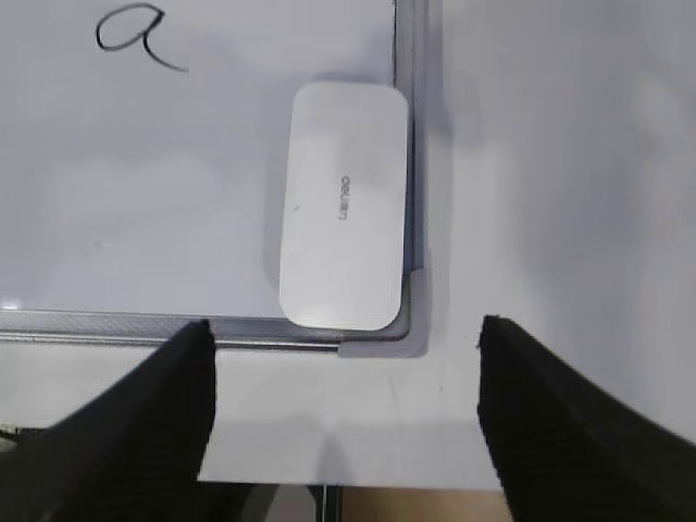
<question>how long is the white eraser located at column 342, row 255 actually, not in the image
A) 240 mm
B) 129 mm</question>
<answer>B</answer>
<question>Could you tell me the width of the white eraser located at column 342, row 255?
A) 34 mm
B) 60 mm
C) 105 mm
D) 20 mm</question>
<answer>B</answer>
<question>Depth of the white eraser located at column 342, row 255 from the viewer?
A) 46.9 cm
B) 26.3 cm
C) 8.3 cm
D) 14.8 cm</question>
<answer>B</answer>
